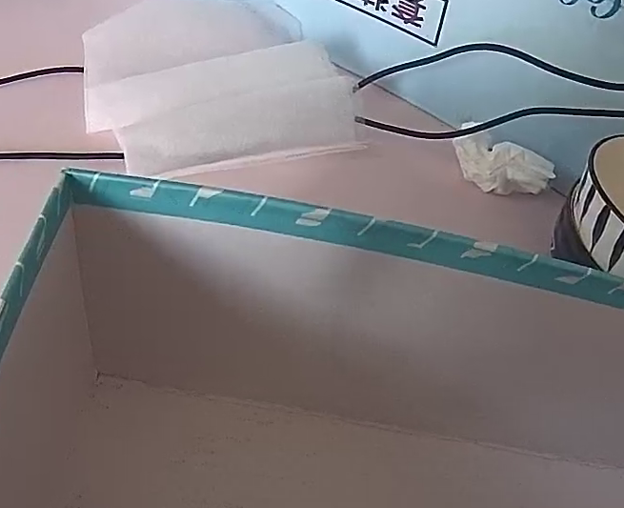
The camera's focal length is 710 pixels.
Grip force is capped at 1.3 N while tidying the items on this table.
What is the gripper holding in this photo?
nothing visible; no gripper is in view
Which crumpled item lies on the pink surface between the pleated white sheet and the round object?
a crumpled white tissue
Point (x=93, y=375) vs point (x=26, y=281): is the first one farther from the camera? Yes or no?
Yes.
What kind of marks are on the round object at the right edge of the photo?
dark leaf-like shapes on white
I'd like the distance from the camera to the crumpled white tissue seen at (x=502, y=161). Roughly is fine.
About 42 centimeters from the camera.
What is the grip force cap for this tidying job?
1.3 N
Estimate the true distance between the teal-rimmed box seen at (x=430, y=494) and the crumpled white tissue seen at (x=502, y=161). Roughly is fine.
I get 21 centimeters.
